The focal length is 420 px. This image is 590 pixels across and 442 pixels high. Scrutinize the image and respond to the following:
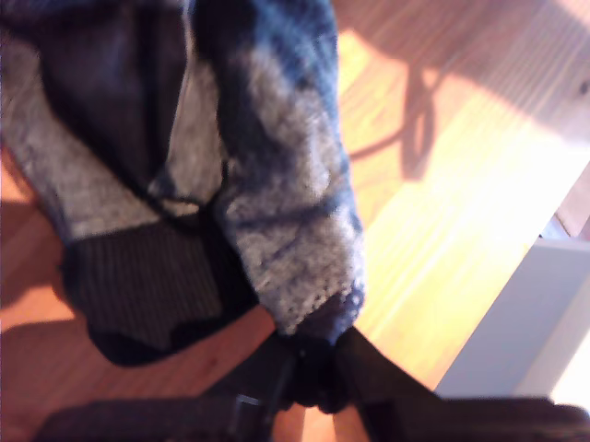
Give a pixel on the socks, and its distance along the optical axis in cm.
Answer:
(277, 184), 10.6 cm

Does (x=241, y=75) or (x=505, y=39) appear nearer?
(x=241, y=75)

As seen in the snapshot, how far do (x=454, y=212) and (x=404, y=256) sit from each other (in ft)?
0.11

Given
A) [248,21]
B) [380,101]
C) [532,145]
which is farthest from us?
[532,145]

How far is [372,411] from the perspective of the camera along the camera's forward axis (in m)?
0.07

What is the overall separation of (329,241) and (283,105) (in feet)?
0.12

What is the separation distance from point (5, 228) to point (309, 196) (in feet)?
0.29

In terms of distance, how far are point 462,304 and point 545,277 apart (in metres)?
0.07

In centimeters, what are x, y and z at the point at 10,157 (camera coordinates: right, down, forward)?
(-8.2, -2.0, 11.6)

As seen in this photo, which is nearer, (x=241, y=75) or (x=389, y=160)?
(x=241, y=75)

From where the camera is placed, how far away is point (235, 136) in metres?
0.11

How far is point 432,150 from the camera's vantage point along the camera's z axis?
0.18m

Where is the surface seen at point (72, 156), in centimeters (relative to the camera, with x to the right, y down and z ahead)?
(-5.9, -1.9, 10.6)

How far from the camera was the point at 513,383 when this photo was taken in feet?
0.81

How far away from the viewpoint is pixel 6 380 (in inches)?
4.89

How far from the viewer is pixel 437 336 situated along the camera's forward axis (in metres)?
0.20

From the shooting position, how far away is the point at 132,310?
114mm

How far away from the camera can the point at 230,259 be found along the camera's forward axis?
12.2 cm
